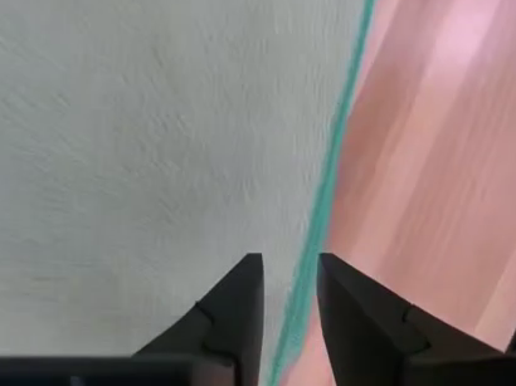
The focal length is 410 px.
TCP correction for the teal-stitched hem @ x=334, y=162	Right: 0.018 m, then up: 0.020 m
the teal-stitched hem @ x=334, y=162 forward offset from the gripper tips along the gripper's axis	0.043 m
